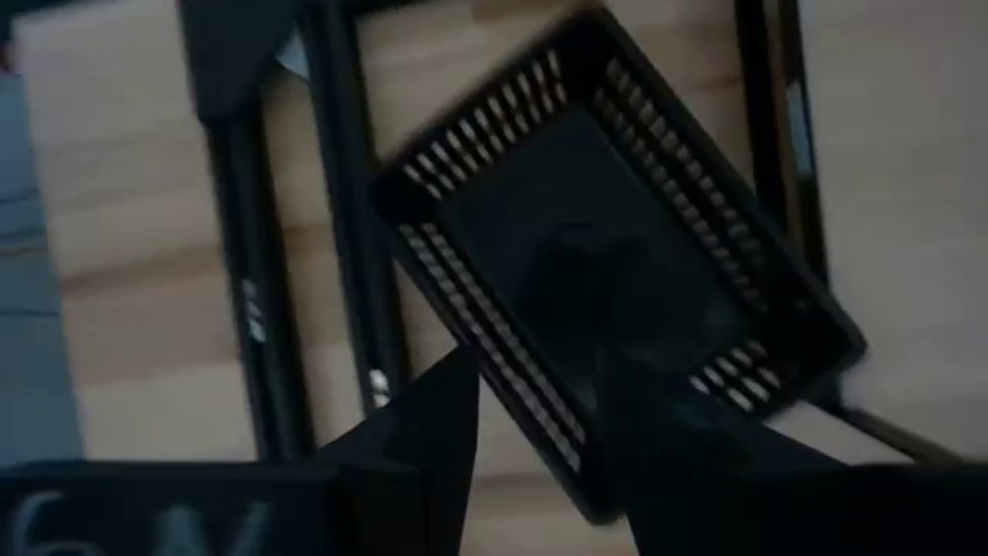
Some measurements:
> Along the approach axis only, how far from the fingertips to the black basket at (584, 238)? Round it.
12 cm.
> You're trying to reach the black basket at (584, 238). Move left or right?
For the black basket at (584, 238), it's right.
